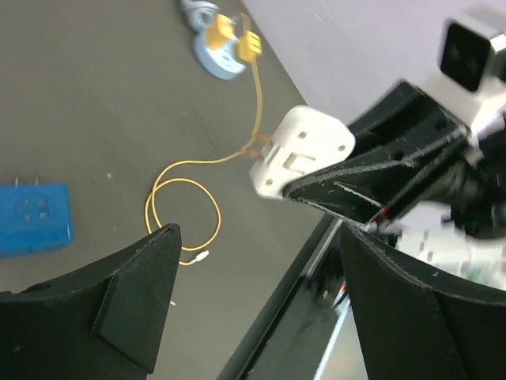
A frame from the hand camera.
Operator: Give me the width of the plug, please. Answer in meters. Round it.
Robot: 0.05 m
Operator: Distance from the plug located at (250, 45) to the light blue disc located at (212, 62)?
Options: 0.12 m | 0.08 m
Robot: 0.08 m
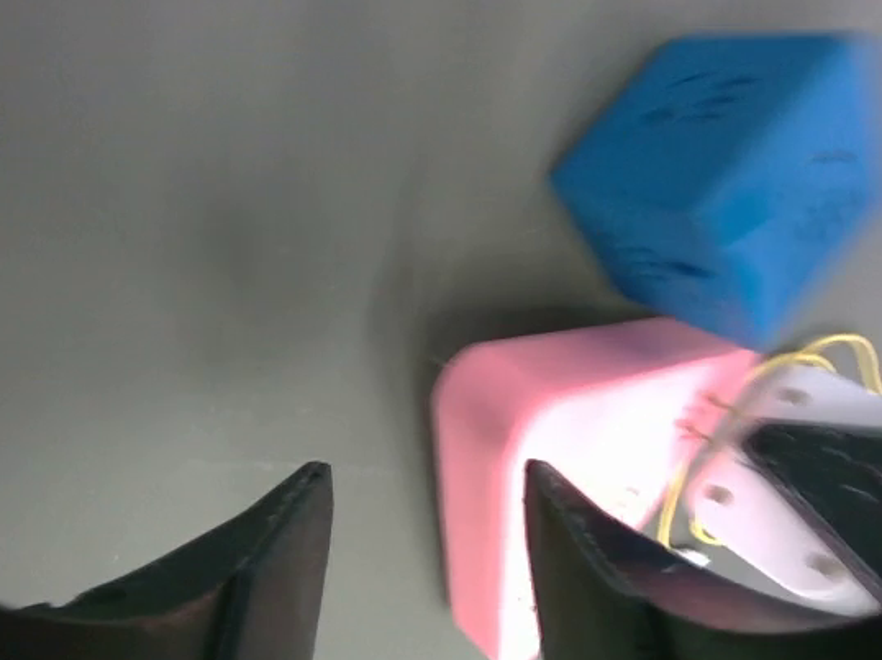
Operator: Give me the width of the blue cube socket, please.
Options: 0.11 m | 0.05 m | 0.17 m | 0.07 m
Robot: 0.07 m
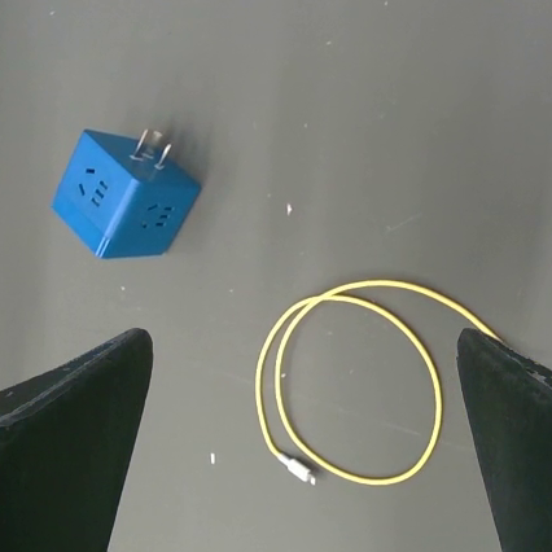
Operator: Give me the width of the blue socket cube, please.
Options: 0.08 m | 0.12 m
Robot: 0.08 m
